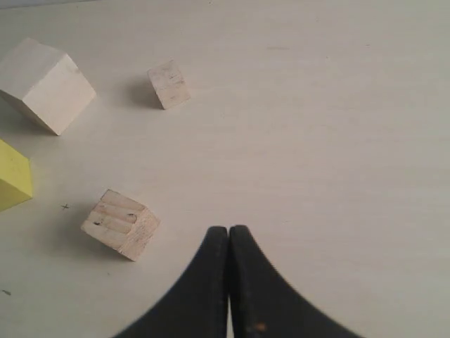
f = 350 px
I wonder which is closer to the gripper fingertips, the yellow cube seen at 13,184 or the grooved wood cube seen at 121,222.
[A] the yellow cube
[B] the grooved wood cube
B

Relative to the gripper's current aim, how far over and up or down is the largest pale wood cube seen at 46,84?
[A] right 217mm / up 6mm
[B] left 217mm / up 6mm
B

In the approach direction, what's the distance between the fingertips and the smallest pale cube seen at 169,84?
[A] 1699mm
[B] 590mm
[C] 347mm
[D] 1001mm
C

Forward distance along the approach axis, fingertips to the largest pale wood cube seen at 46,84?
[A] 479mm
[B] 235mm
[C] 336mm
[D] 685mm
C

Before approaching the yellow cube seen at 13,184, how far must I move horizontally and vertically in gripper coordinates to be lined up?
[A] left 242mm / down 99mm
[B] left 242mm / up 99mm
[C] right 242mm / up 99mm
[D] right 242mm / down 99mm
A

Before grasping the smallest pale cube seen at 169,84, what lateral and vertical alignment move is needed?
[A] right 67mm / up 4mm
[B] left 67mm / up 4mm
B

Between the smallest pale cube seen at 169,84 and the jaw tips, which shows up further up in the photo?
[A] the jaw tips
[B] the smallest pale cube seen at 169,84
B

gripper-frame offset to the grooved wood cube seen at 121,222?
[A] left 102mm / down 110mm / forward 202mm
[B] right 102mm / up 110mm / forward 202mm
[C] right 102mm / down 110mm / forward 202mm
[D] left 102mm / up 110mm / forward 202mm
A

